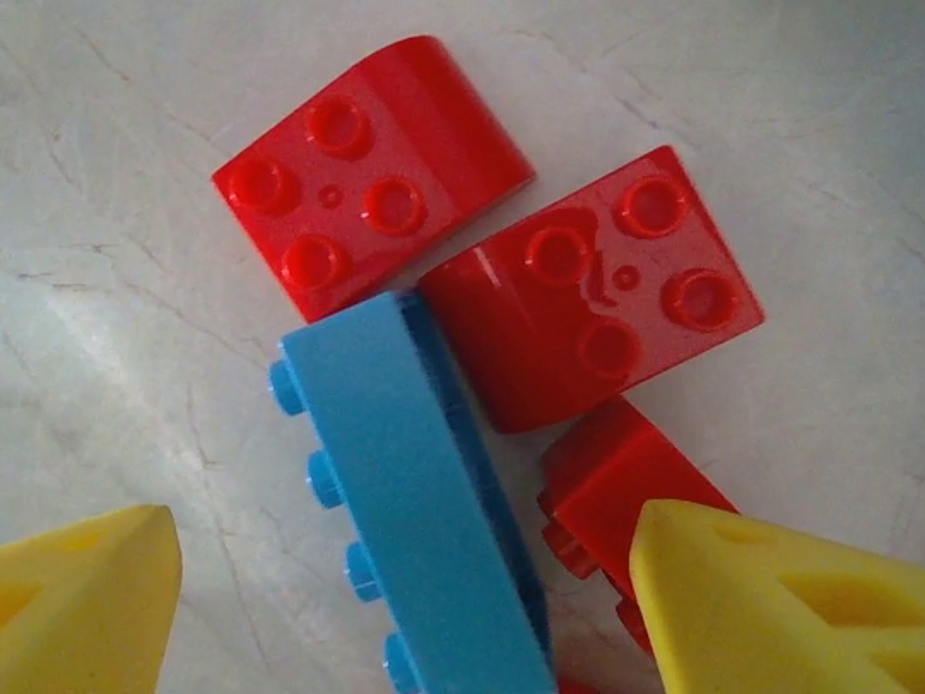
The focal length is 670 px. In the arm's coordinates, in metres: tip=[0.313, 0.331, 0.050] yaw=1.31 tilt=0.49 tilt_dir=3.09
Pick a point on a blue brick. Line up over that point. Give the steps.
Blue brick: at (404, 506)
Where the gripper would land: (410, 526)
Error right in the picture ≈ -0.001 m
Error up in the picture ≈ 0.003 m
Picture right, in the arm's axes = (cos(yaw), sin(yaw)) = (cos(1.31), sin(1.31)) = (0.258, 0.966)
Picture up, in the arm's axes = (-sin(yaw), cos(yaw)) = (-0.966, 0.258)
Move = error right * picture right + error up * picture up = -0.001 * (0.258, 0.966) + 0.003 * (-0.966, 0.258) = (-0.003, 0.000) m
New position = tip + move = (0.313, 0.331) + (-0.003, 0.000) = (0.310, 0.331) m
Distance to move = sqrt((-0.003)^2 + 0.000^2) = 0.003 m
Lined up already (within 0.02 m)? 0.003 < 0.02, so yes
